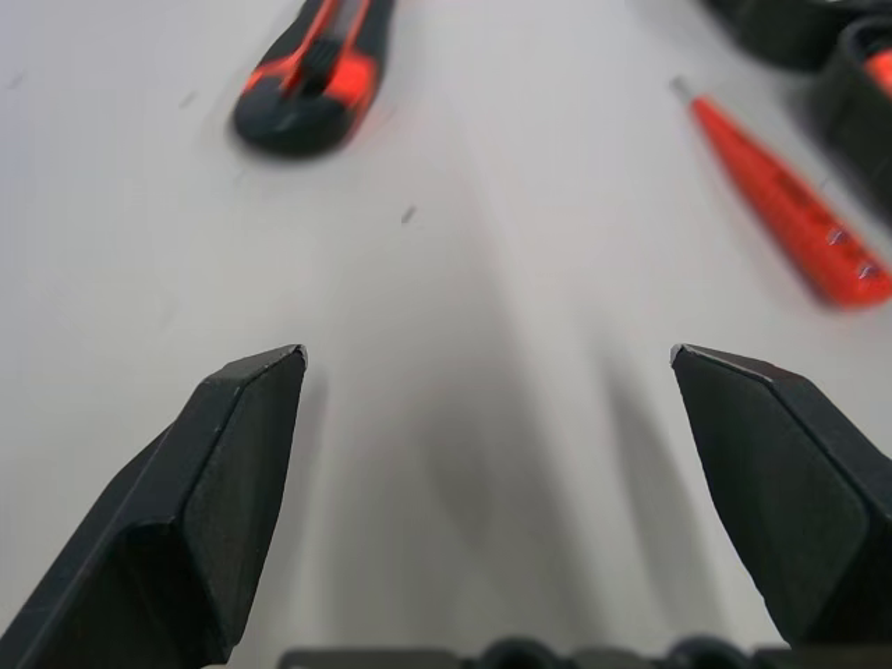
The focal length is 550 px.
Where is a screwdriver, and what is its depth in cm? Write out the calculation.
Location: (828, 254)
Edge pixels: (756, 211), (797, 175)
Size in pixels = √((797 − 756)² + (211 − 175)²) = 55 px
Physical size ≈ 1.6 cm
Distance from the camera = focal length × physical size ÷ size in pixels = 550 × 1.6 ÷ 55 = 16.0 cm
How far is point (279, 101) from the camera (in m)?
0.157
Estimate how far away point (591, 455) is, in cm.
12.0
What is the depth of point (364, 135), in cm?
16.7
